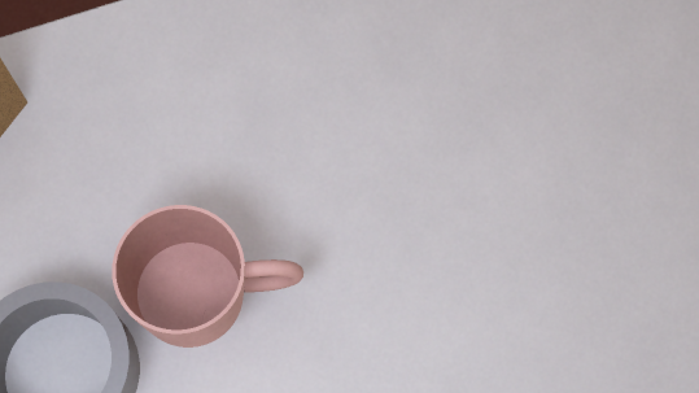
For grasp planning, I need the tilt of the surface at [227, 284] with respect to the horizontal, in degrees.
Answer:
0 deg
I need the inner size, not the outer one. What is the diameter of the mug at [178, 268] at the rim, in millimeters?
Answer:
74 millimeters
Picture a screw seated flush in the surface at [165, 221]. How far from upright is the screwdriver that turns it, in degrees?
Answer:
87 deg
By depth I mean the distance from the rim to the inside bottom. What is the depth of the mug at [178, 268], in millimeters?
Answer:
67 millimeters
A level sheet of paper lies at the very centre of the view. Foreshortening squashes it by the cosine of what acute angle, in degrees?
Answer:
18 deg
